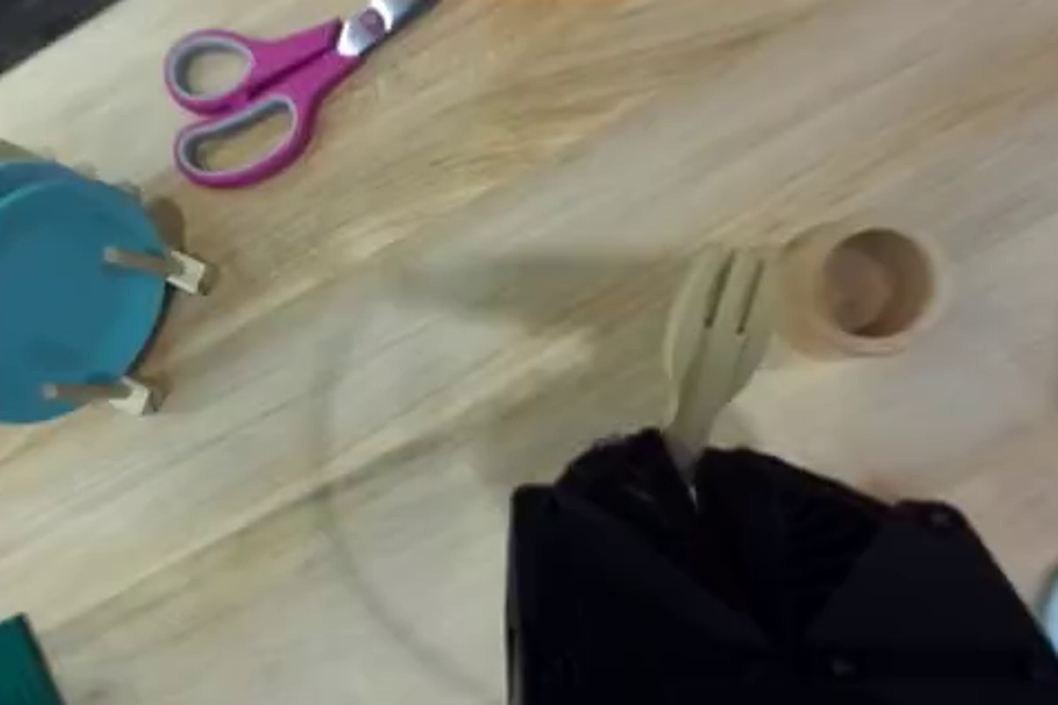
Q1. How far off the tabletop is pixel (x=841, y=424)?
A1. It's 0 mm up.

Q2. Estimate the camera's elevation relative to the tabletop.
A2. It's 398 mm up.

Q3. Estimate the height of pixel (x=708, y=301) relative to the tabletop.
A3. Its height is 214 mm.

